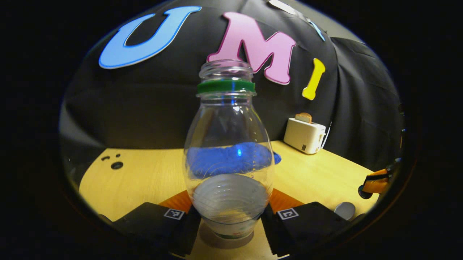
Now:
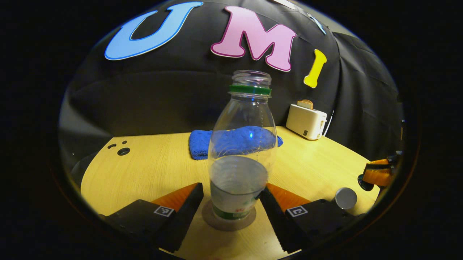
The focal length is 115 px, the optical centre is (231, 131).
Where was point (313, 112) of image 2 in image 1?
[312, 126]
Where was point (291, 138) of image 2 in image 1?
[288, 153]
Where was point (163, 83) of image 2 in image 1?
[157, 96]
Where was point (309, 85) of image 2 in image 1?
[307, 97]
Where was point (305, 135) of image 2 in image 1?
[303, 150]
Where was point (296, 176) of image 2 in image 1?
[295, 193]
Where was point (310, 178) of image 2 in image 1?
[310, 194]
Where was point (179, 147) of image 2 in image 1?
[174, 165]
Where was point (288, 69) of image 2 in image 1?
[287, 82]
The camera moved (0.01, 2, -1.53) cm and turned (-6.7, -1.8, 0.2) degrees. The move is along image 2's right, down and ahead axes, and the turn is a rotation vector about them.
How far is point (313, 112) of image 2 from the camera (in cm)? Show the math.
In image 1: (312, 126)
Lens distortion: too large to triangulate
Estimated depth ≈ 40.7 cm
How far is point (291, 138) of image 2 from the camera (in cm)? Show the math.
In image 1: (288, 153)
Lens distortion: too large to triangulate
Estimated depth ≈ 48.9 cm
